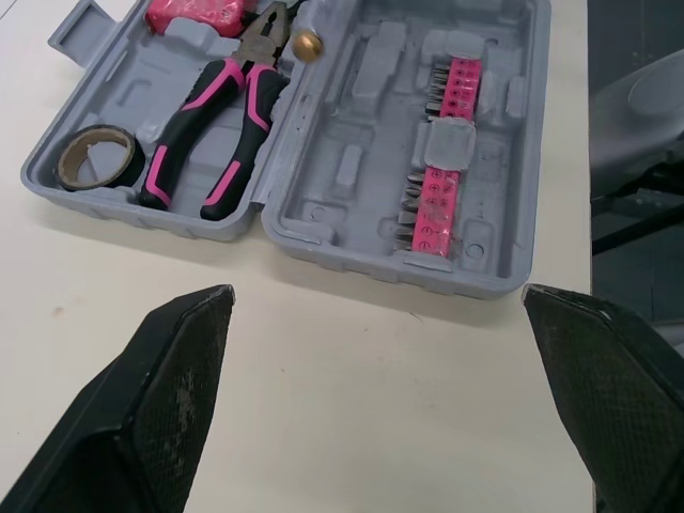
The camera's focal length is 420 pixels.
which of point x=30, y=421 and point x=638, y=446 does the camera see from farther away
point x=30, y=421
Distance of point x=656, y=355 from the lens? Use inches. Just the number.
2.5
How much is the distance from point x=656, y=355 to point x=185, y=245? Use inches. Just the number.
7.6
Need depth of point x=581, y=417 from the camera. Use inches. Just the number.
3.1
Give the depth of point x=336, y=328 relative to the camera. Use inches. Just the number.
7.4
